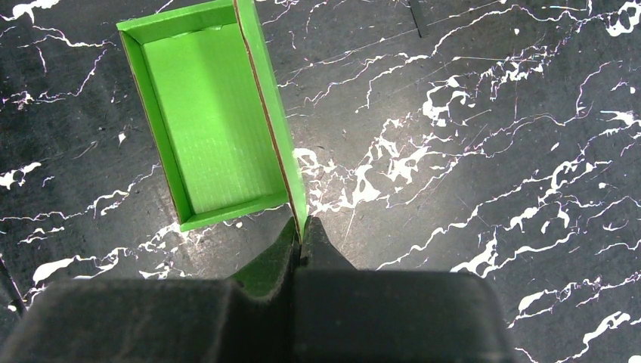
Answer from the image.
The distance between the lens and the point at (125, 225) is 22.1 cm.
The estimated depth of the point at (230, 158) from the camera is 22.4 cm.
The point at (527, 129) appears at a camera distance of 27.3 cm.
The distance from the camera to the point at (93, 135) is 21.6 cm.
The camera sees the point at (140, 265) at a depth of 22.3 cm.
